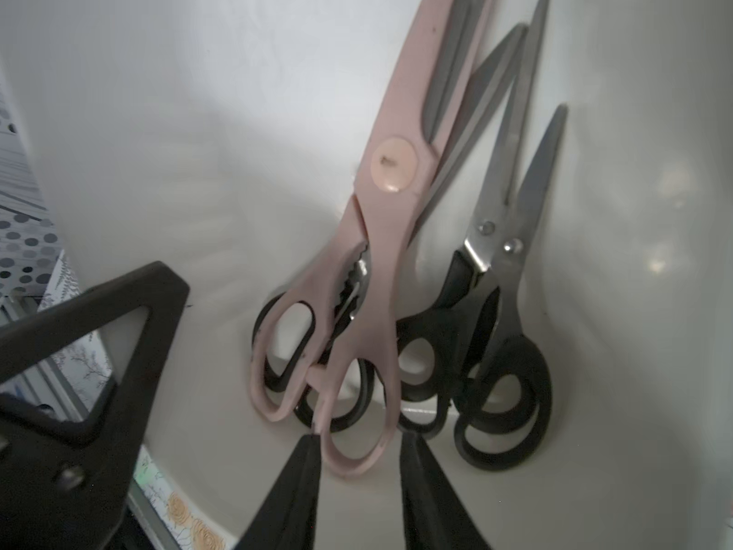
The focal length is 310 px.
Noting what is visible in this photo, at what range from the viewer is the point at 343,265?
126mm

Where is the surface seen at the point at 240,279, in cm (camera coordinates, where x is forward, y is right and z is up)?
(14.1, -5.8, -0.2)

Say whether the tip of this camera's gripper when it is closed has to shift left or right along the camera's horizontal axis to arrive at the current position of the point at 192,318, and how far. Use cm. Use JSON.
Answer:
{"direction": "left", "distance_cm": 7.1}

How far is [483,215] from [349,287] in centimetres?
5.8

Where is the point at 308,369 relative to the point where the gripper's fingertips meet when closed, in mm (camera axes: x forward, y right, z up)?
(36, -23, 13)

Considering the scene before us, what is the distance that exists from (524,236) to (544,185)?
0.054 feet

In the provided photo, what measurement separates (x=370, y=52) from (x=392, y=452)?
5.88 inches

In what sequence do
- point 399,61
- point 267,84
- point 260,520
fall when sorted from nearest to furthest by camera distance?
point 260,520 → point 399,61 → point 267,84

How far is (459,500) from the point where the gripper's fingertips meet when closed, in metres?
0.04

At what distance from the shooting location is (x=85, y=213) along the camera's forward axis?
10.1cm

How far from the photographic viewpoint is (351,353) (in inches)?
4.84

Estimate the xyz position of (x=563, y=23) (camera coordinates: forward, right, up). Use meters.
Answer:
(0.096, 0.061, 0.072)

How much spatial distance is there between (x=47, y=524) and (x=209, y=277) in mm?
82

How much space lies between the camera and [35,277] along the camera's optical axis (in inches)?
16.84

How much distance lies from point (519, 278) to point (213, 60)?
0.14 m

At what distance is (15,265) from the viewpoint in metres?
0.41

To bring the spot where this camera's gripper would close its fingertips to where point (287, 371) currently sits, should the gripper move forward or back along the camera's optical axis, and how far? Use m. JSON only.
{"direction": "forward", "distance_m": 0.044}

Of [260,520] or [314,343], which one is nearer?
[260,520]

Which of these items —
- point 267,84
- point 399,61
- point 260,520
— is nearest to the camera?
point 260,520

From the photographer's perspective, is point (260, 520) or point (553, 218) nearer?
point (260, 520)

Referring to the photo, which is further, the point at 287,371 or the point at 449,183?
the point at 287,371

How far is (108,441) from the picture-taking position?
0.310ft

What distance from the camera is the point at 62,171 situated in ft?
0.32

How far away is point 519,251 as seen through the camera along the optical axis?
11.0 cm

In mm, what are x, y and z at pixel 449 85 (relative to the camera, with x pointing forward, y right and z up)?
(100, 27, 57)

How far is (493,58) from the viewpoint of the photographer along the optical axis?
3.96 inches

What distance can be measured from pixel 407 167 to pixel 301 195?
1.98 inches
